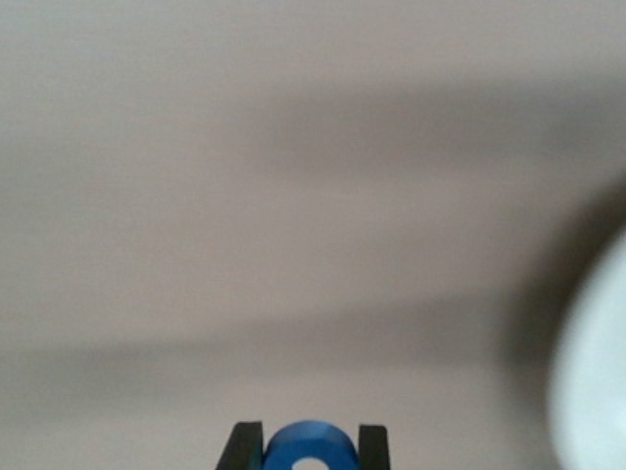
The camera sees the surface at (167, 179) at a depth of twenty-three centimetres.
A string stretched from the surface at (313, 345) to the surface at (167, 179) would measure nine centimetres.
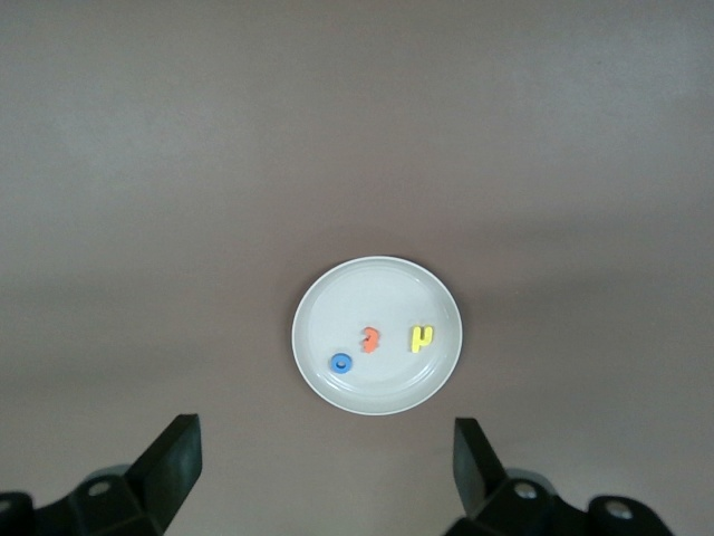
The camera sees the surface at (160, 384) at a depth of fifty-four centimetres.
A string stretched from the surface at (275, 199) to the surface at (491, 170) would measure twenty-four centimetres.
